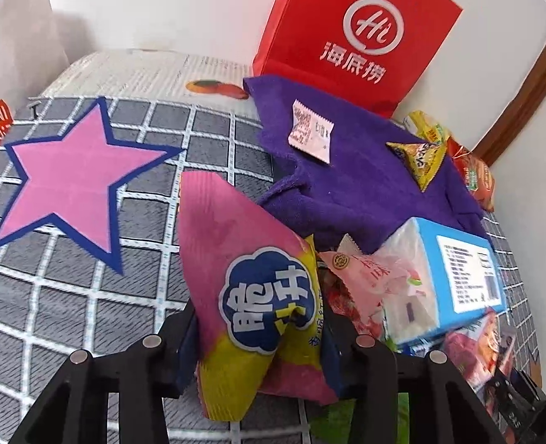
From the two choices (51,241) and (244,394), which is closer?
(244,394)

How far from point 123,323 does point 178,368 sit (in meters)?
0.079

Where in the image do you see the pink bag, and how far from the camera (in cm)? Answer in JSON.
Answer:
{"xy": [246, 280], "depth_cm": 8.4}

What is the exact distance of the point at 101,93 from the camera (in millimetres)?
213

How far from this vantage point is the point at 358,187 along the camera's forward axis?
0.258 metres

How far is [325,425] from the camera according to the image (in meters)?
0.109

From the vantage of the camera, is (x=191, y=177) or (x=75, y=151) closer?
(x=191, y=177)

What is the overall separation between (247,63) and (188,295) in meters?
0.388

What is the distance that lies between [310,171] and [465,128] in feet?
1.988

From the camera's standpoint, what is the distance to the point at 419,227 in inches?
6.72

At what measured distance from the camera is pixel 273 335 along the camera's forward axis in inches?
3.18

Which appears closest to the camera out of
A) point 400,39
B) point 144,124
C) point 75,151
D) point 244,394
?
point 244,394

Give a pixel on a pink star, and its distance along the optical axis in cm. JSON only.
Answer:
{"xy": [71, 184], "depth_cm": 14.9}

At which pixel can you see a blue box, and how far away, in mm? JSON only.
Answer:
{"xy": [453, 276], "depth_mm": 156}

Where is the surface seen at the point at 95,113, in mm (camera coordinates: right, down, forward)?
(-174, -110, 191)

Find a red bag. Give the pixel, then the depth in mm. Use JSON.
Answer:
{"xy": [357, 27], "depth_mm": 236}

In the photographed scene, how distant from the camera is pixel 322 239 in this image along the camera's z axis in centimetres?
18.4

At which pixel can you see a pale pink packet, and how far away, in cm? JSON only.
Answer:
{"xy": [370, 272], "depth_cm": 12.6}

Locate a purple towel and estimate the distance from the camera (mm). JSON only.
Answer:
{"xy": [366, 180], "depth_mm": 270}

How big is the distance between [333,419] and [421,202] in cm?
28.8

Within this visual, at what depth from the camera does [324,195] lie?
0.749 feet

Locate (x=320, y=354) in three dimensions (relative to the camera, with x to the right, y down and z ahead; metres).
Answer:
(0.019, 0.051, 0.089)

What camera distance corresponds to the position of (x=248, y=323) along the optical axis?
0.081 metres
